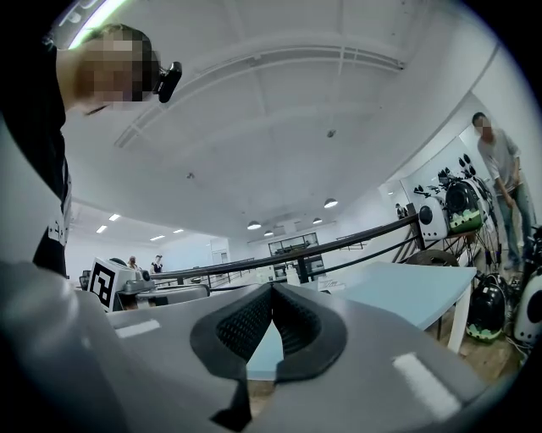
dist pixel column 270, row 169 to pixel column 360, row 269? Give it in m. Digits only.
3.74
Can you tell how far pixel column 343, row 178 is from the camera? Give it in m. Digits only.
4.87
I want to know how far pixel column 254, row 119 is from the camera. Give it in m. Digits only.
2.28
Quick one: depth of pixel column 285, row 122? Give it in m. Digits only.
2.45
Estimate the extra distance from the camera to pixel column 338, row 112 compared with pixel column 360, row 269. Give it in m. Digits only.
1.39
